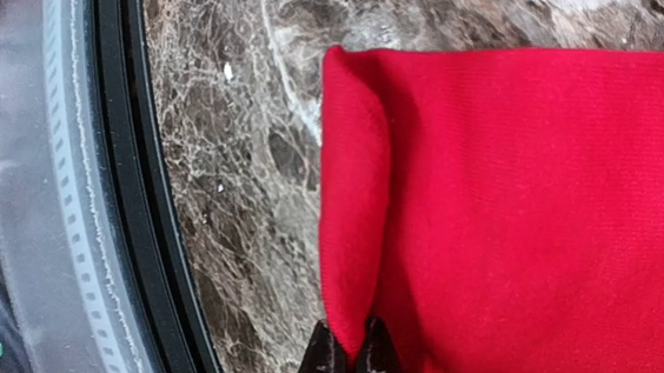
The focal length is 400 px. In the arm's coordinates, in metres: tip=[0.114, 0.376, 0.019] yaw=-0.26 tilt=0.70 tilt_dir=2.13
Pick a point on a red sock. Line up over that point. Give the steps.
Red sock: pixel (529, 204)
Spot straight below the gripper: (379, 320)
Error right in the image ≈ 0.033 m
Error up in the image ≈ 0.033 m
Image right, in the arm's axes = (cos(yaw), sin(yaw)) = (cos(-0.26), sin(-0.26)) = (0.966, -0.257)
Image up, in the arm's axes = (-sin(yaw), cos(yaw)) = (0.257, 0.966)
Move = error right × image right + error up × image up = 0.033 × (0.966, -0.257) + 0.033 × (0.257, 0.966) = (0.040, 0.023) m
Goal = tip + move = (0.114, 0.376) + (0.040, 0.023) = (0.154, 0.399) m
Distance to move = √(0.040² + 0.023²) = 0.046 m
Lined up before the move (within 0.02 m)? 0.046 ≥ 0.02, so no
